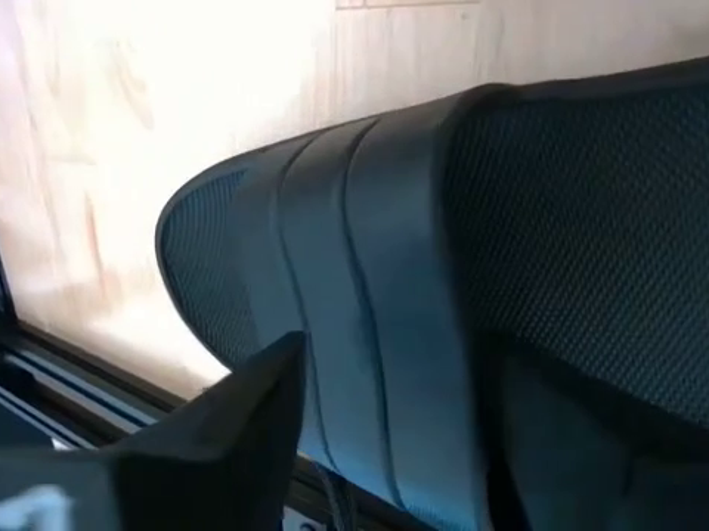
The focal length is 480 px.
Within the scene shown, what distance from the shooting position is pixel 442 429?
9.7cm

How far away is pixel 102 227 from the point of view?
10.27 inches

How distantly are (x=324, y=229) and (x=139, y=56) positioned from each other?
158 millimetres

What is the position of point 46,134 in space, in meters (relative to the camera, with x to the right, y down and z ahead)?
(-0.169, -0.072, 0.258)

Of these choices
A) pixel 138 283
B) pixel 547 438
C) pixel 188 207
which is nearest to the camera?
pixel 547 438

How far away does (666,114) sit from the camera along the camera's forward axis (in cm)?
8.6

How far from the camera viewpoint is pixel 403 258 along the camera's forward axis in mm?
89

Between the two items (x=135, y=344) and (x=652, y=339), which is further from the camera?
(x=135, y=344)

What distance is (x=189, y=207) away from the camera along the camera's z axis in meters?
0.153

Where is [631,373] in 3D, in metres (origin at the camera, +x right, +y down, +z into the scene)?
(0.058, 0.023, 0.100)

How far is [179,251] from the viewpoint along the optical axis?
6.43 inches

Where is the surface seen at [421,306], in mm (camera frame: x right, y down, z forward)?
(13, 8, 90)

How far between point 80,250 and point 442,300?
10.39 inches

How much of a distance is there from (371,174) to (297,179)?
0.020 m

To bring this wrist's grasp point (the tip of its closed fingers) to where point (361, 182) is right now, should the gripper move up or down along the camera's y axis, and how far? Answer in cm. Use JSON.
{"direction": "up", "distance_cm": 3.5}

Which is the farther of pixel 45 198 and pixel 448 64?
pixel 45 198

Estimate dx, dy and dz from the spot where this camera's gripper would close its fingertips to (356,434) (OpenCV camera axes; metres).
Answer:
(-0.008, 0.021, 0.003)

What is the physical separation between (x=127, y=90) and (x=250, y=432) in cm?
20.0

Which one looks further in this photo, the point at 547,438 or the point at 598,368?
the point at 598,368

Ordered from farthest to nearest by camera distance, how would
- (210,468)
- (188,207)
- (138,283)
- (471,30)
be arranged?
(138,283) → (188,207) → (471,30) → (210,468)

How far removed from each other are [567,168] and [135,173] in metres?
0.204

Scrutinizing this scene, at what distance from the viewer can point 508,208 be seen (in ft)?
0.328

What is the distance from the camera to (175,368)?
0.895 ft

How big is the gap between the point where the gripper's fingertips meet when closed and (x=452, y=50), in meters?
0.087

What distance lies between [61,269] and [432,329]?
0.291m

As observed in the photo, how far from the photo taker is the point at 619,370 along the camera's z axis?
10.1cm

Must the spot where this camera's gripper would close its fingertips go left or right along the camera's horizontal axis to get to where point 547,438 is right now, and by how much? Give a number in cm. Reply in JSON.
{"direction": "right", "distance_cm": 2.2}
